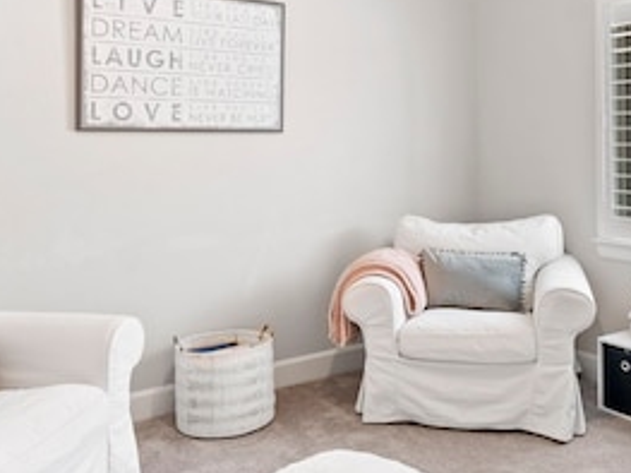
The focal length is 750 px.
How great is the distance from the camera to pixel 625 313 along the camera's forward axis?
3.46m

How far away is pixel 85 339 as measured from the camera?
259 cm

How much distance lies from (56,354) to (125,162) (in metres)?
0.98

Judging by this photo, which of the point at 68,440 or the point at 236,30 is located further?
the point at 236,30

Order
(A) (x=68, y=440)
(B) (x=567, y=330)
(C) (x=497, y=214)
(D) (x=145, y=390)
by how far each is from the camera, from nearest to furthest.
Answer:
(A) (x=68, y=440) < (B) (x=567, y=330) < (D) (x=145, y=390) < (C) (x=497, y=214)

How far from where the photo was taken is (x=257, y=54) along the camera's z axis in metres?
3.51

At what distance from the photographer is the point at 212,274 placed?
3.58m

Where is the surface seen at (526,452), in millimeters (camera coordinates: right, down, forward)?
(811, 806, 2918)

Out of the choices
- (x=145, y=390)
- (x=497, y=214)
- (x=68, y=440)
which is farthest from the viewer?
(x=497, y=214)

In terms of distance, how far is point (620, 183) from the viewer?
136 inches

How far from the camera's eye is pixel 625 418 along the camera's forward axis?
3167 mm

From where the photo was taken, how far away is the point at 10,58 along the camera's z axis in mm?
3024

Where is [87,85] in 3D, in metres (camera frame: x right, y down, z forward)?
(-0.91, -0.63, 3.14)

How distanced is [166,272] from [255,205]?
1.65ft

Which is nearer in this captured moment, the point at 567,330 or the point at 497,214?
the point at 567,330

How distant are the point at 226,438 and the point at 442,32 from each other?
7.71 feet

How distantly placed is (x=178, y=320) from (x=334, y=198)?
3.10 ft

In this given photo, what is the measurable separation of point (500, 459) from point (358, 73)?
198 centimetres

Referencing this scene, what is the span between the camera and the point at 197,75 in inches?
133

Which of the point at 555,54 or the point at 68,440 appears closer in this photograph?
the point at 68,440

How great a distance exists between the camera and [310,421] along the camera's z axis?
3.36 m

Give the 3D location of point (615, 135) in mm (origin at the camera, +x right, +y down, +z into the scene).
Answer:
(1444, -482, 3448)

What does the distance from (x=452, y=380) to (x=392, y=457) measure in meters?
0.40
